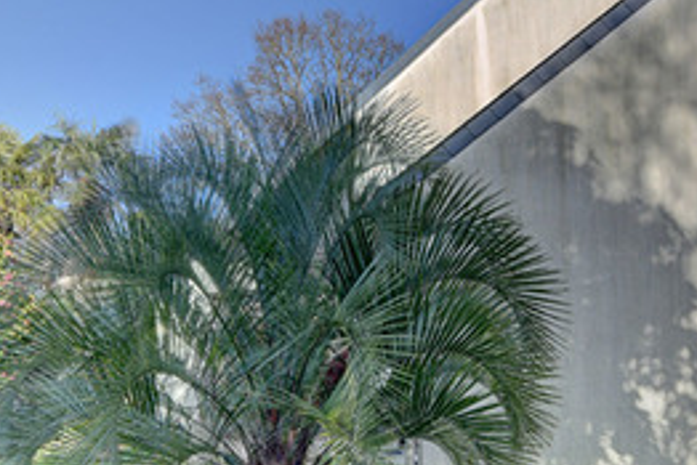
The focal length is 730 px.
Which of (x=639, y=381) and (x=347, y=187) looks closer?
(x=347, y=187)

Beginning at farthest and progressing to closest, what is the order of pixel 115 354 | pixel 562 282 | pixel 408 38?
pixel 408 38 → pixel 562 282 → pixel 115 354

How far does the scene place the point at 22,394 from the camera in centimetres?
445

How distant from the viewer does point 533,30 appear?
11839 mm

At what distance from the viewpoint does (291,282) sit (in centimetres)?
470

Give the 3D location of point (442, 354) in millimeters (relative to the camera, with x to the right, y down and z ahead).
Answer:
(588, 771, 4495)

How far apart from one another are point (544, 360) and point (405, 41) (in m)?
18.6

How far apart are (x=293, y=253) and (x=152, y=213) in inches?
36.3

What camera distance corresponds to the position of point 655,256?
807 cm

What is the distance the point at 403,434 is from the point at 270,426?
1.00m

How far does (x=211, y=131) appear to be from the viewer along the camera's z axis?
17.1 ft

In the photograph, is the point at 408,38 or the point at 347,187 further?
the point at 408,38

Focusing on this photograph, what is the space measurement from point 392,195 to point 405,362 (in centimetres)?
118

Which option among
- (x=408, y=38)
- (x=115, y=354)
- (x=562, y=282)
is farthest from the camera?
(x=408, y=38)

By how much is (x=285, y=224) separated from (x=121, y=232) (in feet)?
3.41

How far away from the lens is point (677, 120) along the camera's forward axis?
8436mm

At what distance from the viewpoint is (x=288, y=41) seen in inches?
863

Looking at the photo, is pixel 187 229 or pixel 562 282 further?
pixel 562 282

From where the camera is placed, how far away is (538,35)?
11.9 meters

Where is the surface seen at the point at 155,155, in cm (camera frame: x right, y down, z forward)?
(-127, -49, 495)

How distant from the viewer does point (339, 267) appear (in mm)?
4892

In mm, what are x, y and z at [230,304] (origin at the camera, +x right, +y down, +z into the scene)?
(-751, 471, 4663)

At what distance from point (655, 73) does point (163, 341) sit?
660cm
